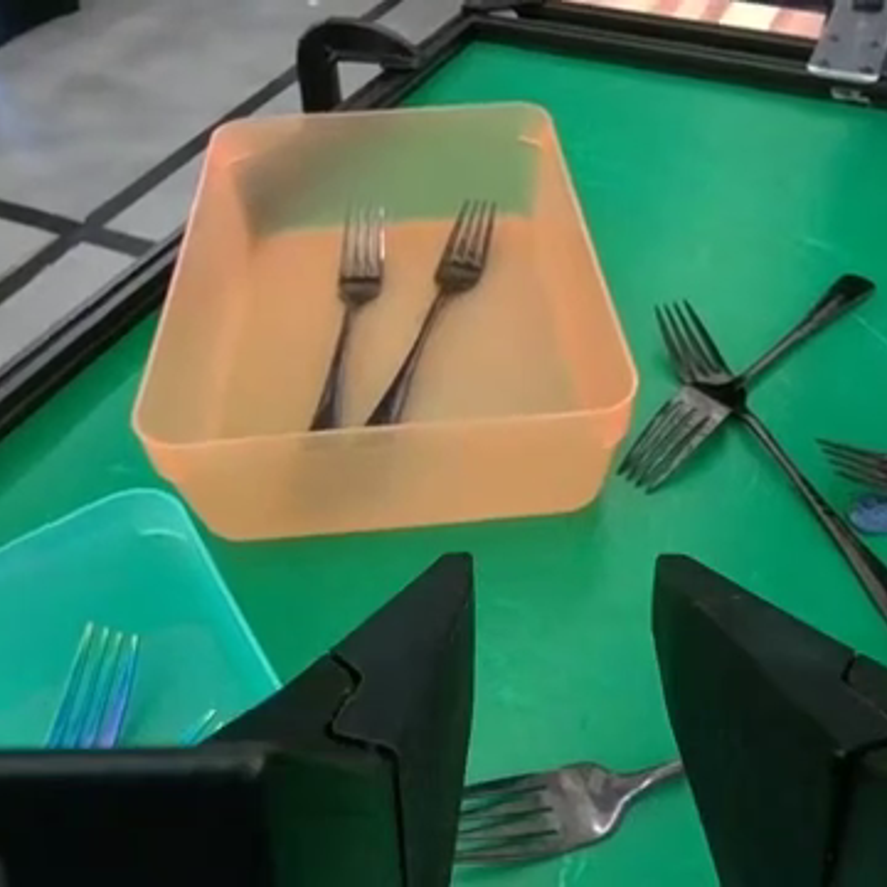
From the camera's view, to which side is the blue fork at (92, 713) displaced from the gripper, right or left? left
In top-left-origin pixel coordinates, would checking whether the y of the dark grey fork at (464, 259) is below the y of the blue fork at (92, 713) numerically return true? yes
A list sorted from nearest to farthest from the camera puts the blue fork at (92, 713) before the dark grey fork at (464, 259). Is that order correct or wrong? correct
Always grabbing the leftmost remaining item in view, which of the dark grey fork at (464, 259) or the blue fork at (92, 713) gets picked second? the dark grey fork
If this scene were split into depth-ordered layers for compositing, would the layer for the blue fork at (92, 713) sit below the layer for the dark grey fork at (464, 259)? no
